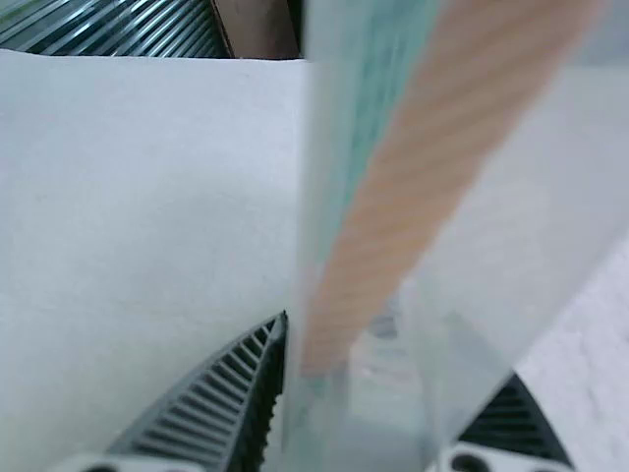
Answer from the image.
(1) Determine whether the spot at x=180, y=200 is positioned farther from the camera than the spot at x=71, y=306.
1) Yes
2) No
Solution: 1
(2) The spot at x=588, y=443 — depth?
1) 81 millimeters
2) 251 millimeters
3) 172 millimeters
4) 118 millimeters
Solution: 3
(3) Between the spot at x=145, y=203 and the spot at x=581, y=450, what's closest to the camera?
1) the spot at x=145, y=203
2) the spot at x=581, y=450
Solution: 2
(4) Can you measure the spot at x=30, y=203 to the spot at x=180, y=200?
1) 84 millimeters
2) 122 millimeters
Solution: 2
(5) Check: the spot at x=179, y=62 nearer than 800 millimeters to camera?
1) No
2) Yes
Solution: 2
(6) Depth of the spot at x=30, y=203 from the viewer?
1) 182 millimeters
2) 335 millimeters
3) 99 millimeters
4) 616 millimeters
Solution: 2
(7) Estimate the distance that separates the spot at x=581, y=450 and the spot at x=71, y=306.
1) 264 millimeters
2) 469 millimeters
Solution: 1
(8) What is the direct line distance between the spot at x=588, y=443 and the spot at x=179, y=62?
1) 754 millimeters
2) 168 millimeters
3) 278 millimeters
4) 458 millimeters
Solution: 4
